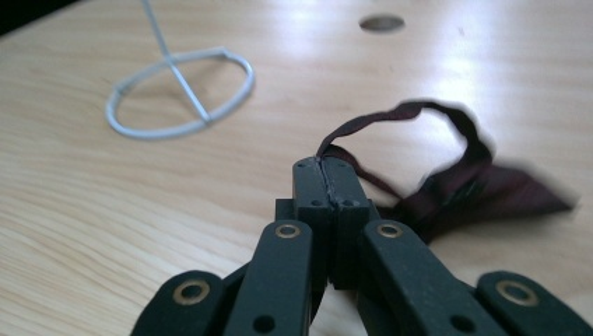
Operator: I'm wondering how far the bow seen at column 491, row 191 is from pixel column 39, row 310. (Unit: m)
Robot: 0.234 m
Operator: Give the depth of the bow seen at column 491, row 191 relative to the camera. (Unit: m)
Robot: 0.147 m
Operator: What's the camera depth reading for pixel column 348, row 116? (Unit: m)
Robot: 0.230 m
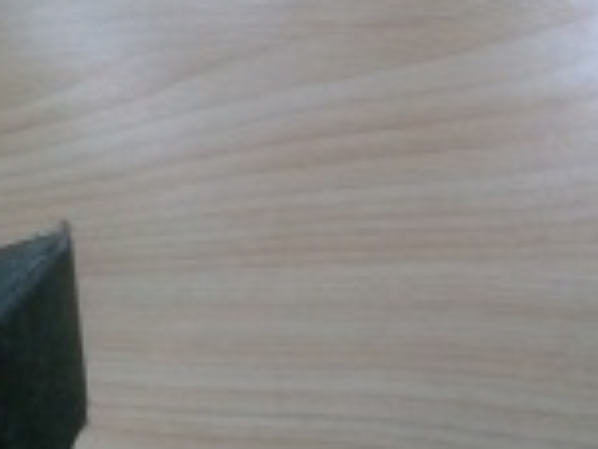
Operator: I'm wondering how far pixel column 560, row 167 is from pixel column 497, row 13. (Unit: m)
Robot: 0.063 m
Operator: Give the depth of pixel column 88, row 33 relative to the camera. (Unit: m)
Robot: 0.274 m
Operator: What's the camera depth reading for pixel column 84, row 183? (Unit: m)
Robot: 0.220 m
